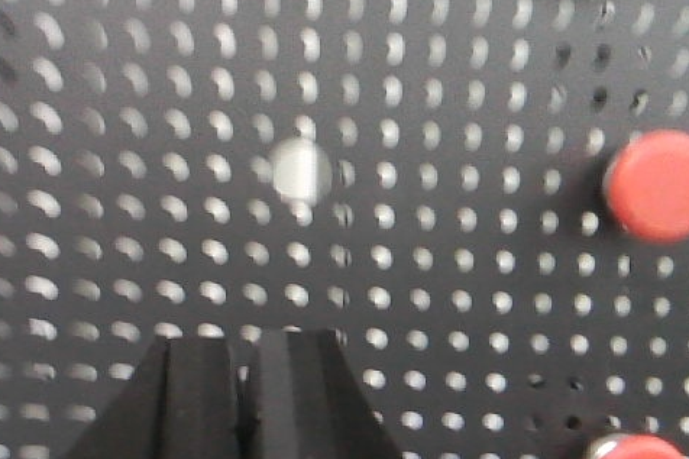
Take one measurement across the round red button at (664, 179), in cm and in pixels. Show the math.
Physical size: about 3.7 cm
Endpoints: (637, 236), (687, 135)
Apparent size = sqrt((687 - 637)^2 + (236 - 135)^2) = 113 px
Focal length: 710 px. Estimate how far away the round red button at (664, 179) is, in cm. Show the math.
Depth = focal length * physical size / apparent size = 710 * 3.7 / 113 = 23.2 cm
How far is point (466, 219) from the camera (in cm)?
26.1
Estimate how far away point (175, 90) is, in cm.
24.9
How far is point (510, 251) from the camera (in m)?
0.261
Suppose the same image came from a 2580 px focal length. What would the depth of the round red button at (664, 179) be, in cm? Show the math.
Depth = focal length * physical size / apparent size = 2580 * 3.7 / 113 = 84.5 cm
